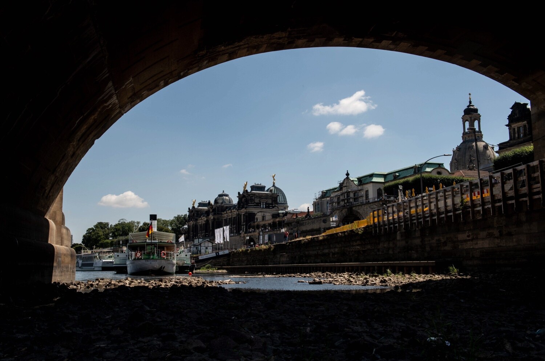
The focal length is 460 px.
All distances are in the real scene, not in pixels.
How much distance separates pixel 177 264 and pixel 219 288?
47565mm

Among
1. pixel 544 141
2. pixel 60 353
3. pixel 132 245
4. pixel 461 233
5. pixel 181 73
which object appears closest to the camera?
pixel 60 353

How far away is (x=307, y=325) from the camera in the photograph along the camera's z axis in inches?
310

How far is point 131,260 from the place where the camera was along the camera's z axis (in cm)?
4950

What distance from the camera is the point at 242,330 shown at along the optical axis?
7074 millimetres

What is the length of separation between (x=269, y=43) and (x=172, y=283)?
1288 cm

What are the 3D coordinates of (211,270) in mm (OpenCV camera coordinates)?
(-9002, 13276, 67562)

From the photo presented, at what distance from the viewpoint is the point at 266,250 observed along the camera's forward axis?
60406mm

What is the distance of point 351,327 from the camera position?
7445mm

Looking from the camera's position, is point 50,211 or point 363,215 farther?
point 363,215

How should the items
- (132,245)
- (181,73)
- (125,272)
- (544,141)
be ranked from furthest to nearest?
(125,272) → (132,245) → (544,141) → (181,73)

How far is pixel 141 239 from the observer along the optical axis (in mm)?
67125

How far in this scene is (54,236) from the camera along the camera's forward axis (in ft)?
54.6

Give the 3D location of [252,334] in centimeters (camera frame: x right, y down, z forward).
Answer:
(-31, 237, 706)

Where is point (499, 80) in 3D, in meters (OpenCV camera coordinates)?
(8.26, -3.65, 16.75)

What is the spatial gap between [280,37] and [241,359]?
11.4 m

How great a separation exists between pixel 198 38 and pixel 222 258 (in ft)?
229

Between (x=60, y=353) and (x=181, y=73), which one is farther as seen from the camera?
(x=181, y=73)

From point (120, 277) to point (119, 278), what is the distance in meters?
3.58

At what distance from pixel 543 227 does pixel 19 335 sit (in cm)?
1773

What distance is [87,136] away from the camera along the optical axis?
14.2 metres

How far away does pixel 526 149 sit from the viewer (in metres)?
65.6

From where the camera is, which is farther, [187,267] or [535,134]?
[187,267]
